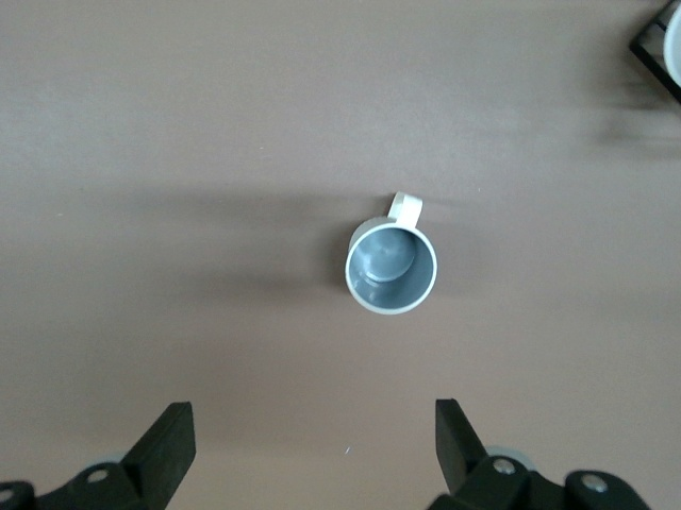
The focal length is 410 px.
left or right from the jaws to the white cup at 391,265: right
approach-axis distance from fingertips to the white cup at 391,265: 30 cm
